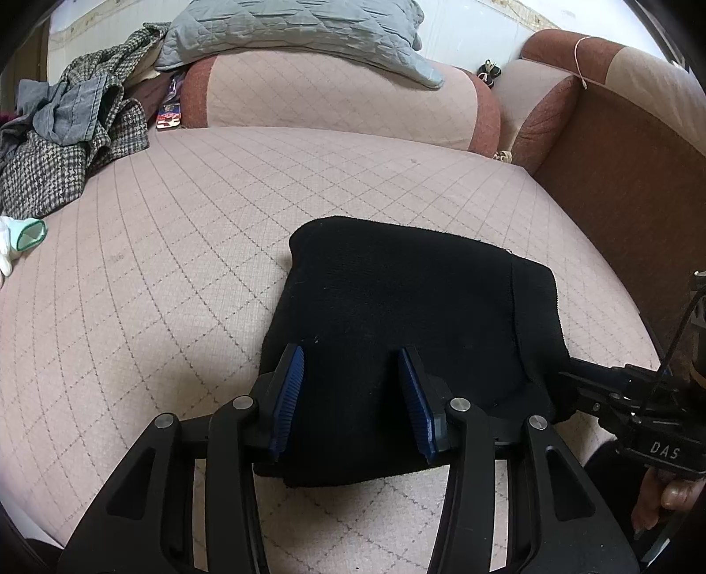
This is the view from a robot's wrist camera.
- For this image, determine the depth of the pink quilted mattress at 154,264. Measure in centimetres.
- 19.5 centimetres.
- For this image, determine the depth of the pink bolster at 331,97. Measure in centimetres.
- 48.1 centimetres.
- For this image, determine the depth of the spot at 313,298. Measure in centimetres.
- 14.8 centimetres.
- For this image, determine the depth of the spot at 472,426. Measure in centimetres.
- 6.4 centimetres.
- For this image, determine the depth of the black pants at 397,309. Measure in centimetres.
- 15.0 centimetres.
